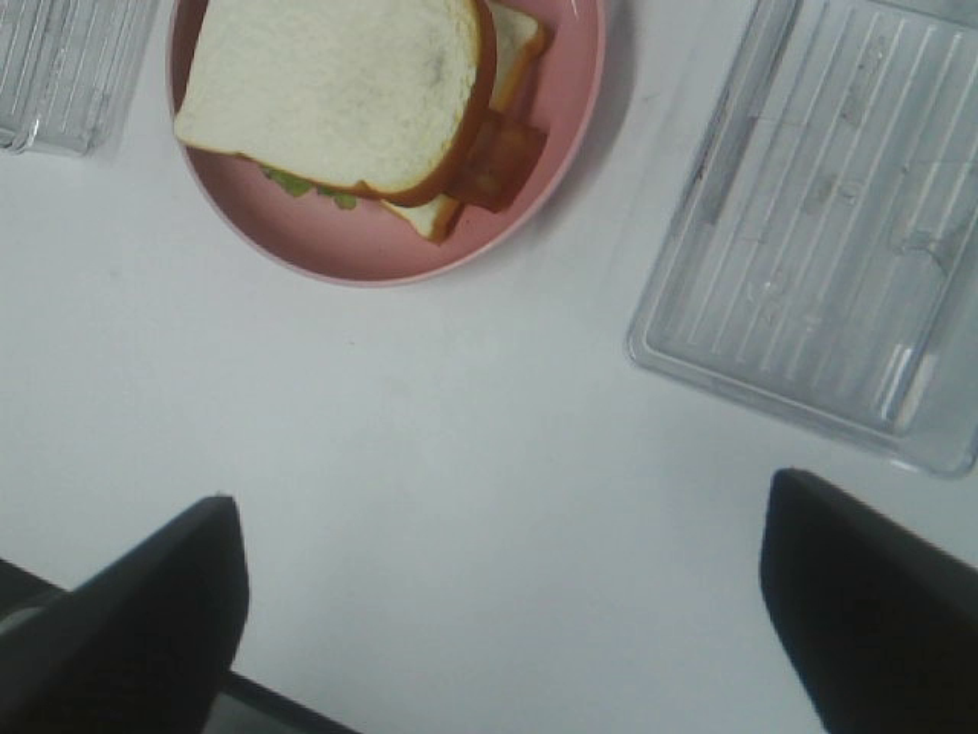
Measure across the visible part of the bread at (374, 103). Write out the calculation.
Physical size ≈ 13.8 cm
Endpoints: (184, 103), (488, 103)
Size in the image = 488 - 184 = 304 px
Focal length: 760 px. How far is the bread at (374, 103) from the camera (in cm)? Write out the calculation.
Depth = focal length · physical size / size in the image = 760 · 13.8 / 304 = 34.5 cm
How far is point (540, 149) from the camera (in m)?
0.342
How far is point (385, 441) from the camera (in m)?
0.375
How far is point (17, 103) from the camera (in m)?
0.414
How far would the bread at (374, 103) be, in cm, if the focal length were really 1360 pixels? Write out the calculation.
Depth = focal length · physical size / size in the image = 1360 · 13.8 / 304 = 61.7 cm
